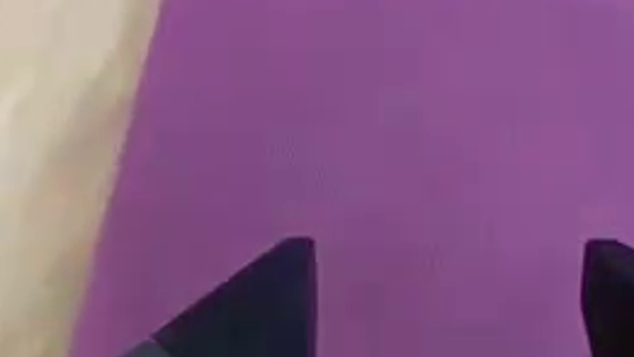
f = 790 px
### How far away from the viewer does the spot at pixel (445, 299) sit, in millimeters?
128 millimeters

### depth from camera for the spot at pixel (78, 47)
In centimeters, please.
12.0 centimeters

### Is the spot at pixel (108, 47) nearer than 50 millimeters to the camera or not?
no

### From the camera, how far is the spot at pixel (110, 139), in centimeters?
12.0 centimeters

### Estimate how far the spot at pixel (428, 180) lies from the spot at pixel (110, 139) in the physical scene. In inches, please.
1.9 inches

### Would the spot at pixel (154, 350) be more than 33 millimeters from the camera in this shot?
yes

